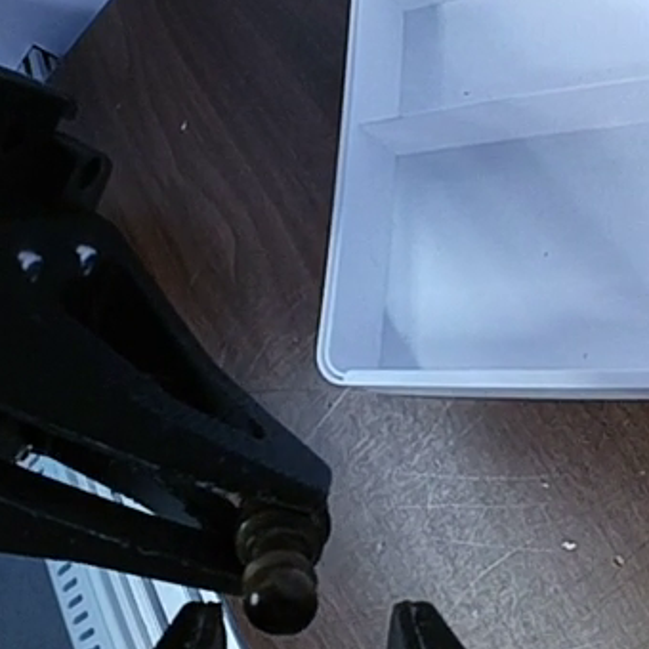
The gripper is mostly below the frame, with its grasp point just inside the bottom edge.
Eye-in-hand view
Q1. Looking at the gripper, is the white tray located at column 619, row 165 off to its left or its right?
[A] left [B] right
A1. B

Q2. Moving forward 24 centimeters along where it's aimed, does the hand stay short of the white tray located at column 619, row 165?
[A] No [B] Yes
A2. A

